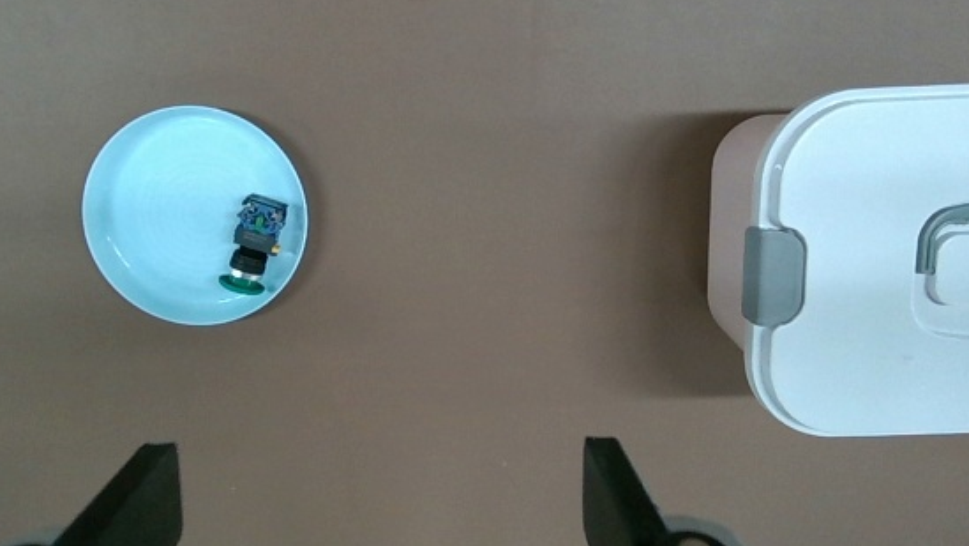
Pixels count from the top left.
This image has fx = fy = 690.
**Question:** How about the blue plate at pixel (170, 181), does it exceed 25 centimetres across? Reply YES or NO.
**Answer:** NO

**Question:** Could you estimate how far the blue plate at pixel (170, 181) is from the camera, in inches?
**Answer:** 22.6

